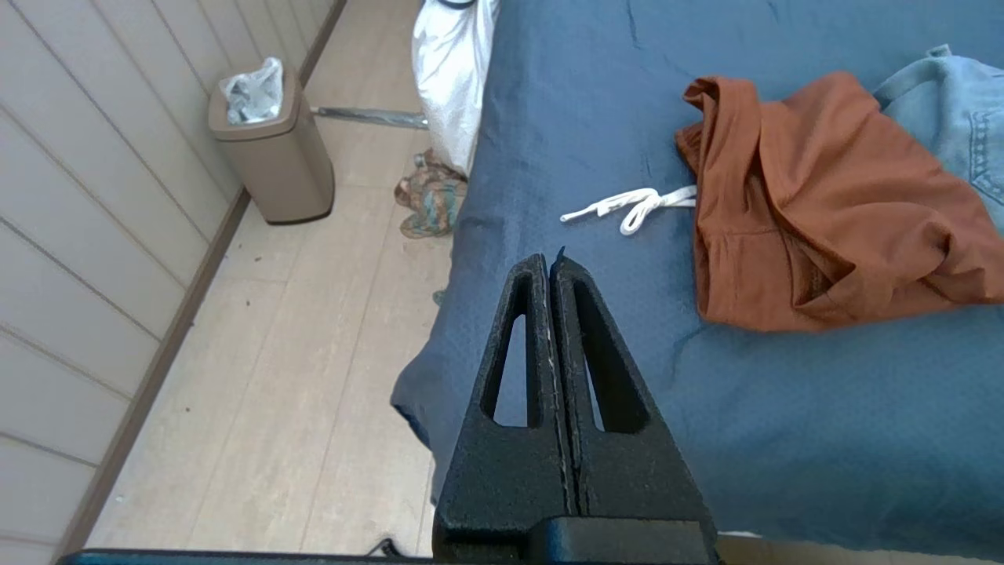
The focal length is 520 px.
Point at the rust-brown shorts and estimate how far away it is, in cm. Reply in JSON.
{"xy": [831, 205], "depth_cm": 46.2}
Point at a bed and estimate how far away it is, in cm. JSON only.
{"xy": [784, 439], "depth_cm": 44.5}
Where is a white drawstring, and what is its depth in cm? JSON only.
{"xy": [645, 200], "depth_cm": 51.7}
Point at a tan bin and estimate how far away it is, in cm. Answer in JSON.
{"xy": [274, 149], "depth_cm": 111.2}
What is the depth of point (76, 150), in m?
0.855
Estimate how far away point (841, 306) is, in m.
0.399
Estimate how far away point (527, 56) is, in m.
0.679
